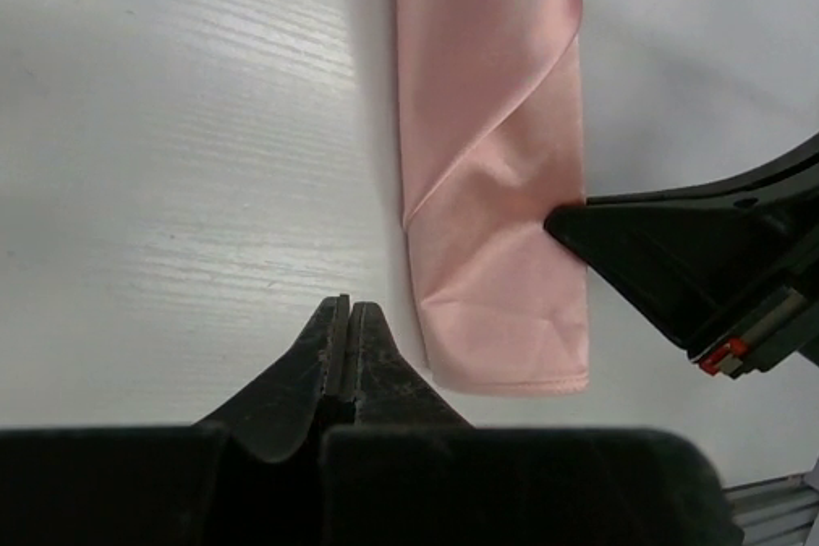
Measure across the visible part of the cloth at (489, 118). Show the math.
Real span ≈ 7.9 cm
Opposite edges: (399, 121), (579, 116)
Span in the image = √((579 − 399)² + (121 − 116)²) = 180 px
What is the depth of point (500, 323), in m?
0.31
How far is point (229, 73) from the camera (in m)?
0.24
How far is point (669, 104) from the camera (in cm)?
38.1
